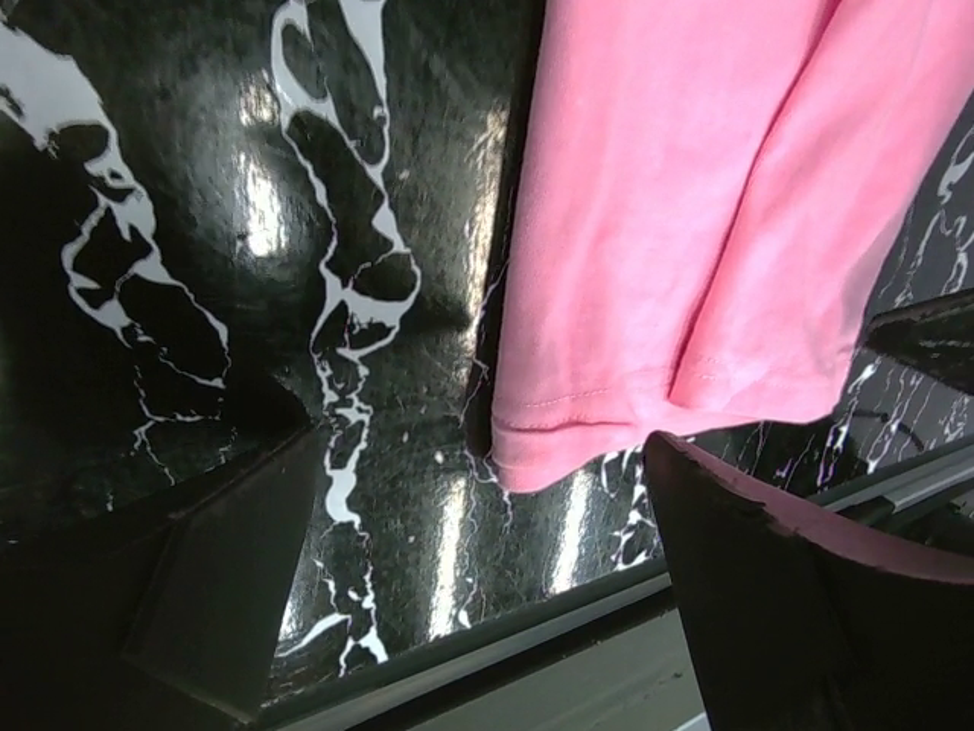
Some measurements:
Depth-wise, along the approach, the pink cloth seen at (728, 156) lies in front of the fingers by 8.8 cm.
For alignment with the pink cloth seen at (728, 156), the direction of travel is right.
